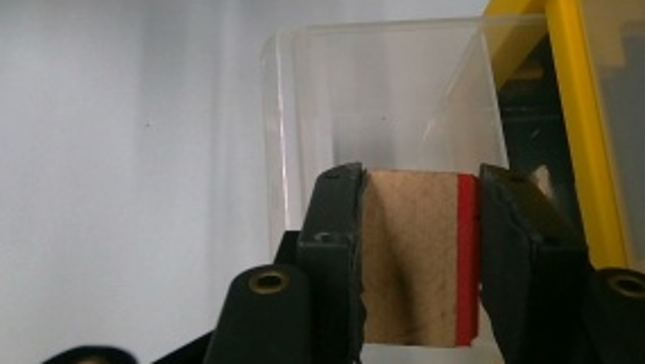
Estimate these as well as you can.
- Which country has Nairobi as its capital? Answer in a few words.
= Kenya
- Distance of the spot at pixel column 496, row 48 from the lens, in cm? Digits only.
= 19
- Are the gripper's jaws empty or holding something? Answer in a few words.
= Holding something
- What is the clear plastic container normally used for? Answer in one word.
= Storage
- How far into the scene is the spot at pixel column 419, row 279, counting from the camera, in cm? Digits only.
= 8
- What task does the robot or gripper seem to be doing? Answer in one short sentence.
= It is holding a brown and red block over a clear plastic container.
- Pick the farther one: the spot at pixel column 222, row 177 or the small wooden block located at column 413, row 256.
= spot at pixel column 222, row 177
